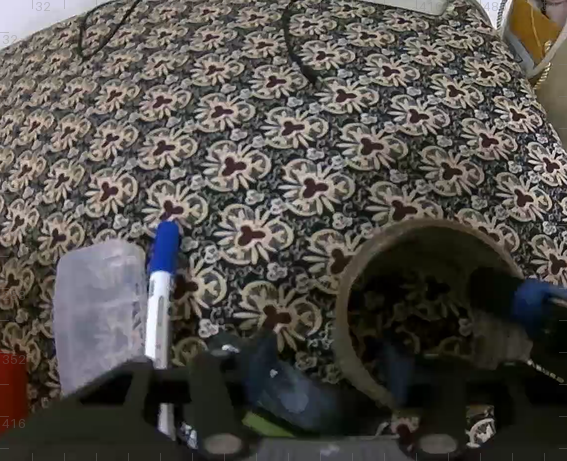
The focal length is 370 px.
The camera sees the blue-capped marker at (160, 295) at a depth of 17.2 centimeters.
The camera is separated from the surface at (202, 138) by 23.8 centimeters.
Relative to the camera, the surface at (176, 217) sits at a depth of 21.2 centimeters.
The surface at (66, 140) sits 25.2 centimeters from the camera.
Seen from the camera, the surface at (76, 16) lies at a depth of 35.0 centimeters.
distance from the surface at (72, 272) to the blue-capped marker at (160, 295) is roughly 5.4 centimeters
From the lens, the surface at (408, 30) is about 28.3 centimeters away.
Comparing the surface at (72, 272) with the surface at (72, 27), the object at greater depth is the surface at (72, 27).
